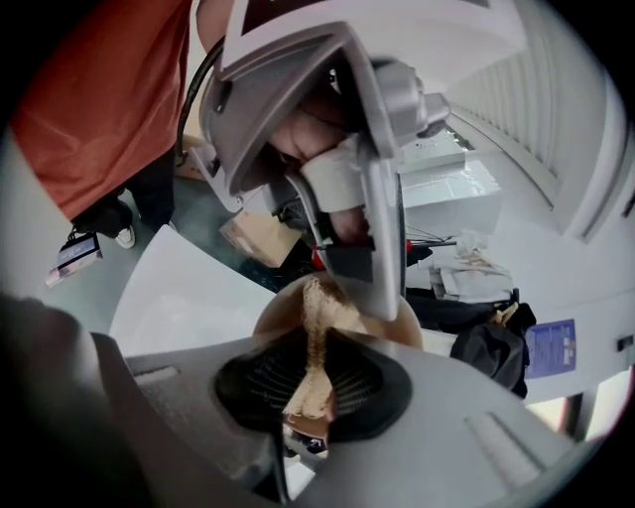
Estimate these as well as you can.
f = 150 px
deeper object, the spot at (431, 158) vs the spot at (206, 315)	spot at (431, 158)
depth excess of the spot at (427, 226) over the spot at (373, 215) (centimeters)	86.7
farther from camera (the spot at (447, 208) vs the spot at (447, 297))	spot at (447, 208)
